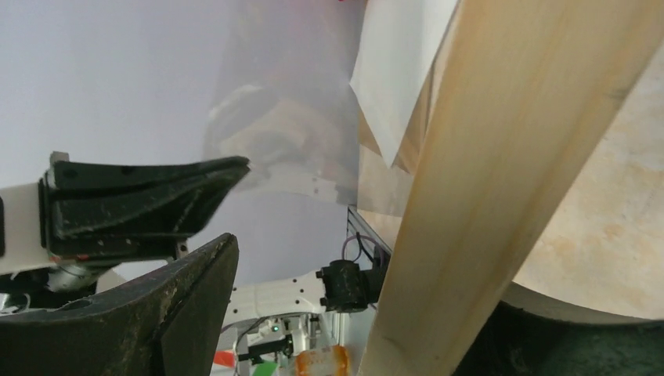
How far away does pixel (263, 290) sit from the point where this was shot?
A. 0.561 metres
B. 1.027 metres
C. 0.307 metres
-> A
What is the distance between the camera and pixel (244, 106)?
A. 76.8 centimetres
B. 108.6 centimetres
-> A
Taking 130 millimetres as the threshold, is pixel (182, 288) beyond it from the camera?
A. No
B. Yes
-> A
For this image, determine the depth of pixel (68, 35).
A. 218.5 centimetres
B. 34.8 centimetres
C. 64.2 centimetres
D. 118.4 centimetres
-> C
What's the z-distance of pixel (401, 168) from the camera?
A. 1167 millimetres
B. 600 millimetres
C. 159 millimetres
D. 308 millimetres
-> B
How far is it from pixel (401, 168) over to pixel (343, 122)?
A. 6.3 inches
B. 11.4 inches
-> B
